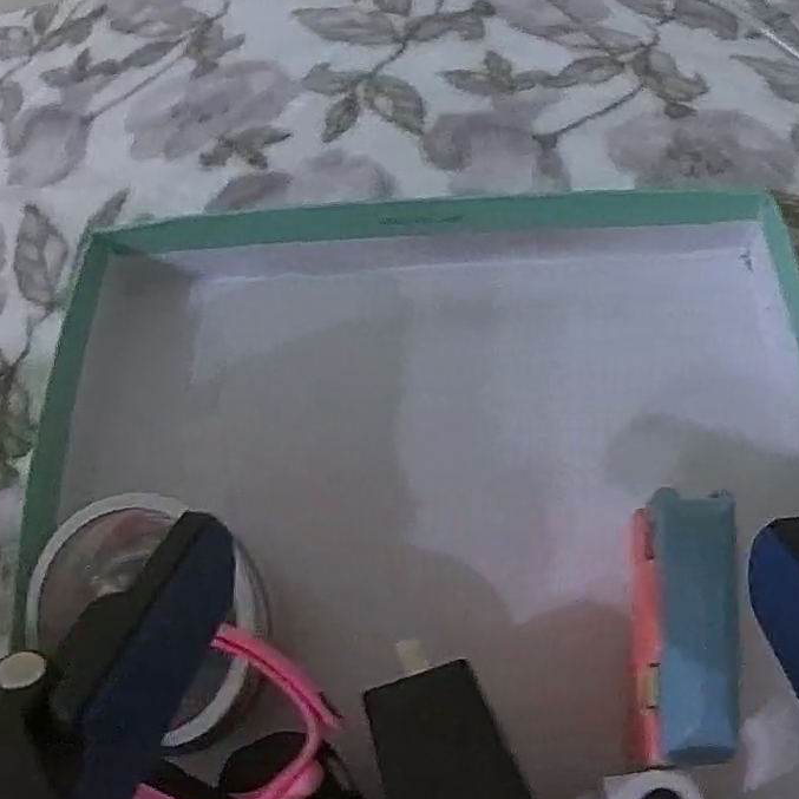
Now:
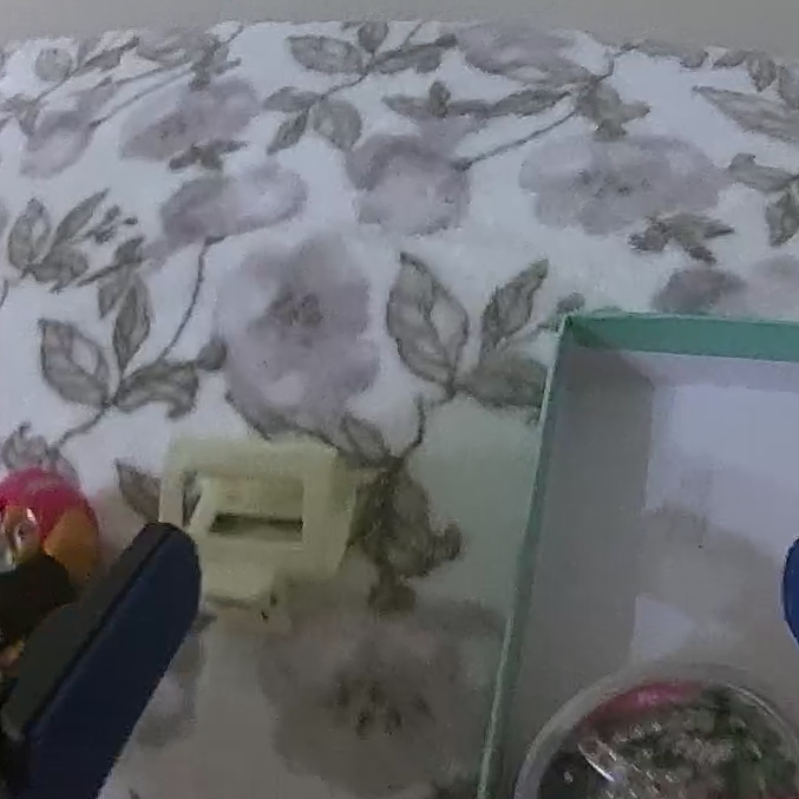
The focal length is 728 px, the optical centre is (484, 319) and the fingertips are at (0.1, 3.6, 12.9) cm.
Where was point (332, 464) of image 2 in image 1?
out of view
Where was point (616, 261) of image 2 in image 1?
[184, 179]
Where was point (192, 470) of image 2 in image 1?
out of view
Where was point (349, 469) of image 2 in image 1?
out of view
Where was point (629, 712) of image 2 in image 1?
[113, 545]
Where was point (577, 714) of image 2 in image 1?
[55, 547]
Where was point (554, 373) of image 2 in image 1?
[80, 280]
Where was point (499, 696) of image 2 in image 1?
[20, 541]
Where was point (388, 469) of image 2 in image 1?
[6, 377]
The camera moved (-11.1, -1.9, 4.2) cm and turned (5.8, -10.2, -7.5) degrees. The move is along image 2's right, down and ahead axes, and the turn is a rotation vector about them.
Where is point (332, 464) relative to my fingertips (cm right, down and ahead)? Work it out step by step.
In image 1: out of view, so can't triangulate
Depth: about 18.4 cm
Right of the camera: about -4.0 cm
Down from the camera: about 3.8 cm
Offset = (right, down, depth) - fingertips = (-4.0, 3.8, 18.4) - (0.1, 3.6, 12.9) = (-4.1, 0.2, 5.5) cm
Is that point where the fingertips would close? no
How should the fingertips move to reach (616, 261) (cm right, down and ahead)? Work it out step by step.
In image 1: (184, 179)
Lens distortion: too large to triangulate
Depth: about 25.1 cm
Right of the camera = (x - centre x) * depth / focal length = (616 - 484) * 25.1 / 728 = 4.6 cm
Down from the camera = (y - centre y) * depth / focal length = (261 - 319) * 25.1 / 728 = -2.0 cm
Offset = (right, down, depth) - fingertips = (4.6, -2.0, 25.1) - (0.1, 3.6, 12.9) = (4.5, -5.6, 12.2) cm
Is that point where the fingertips would close? no
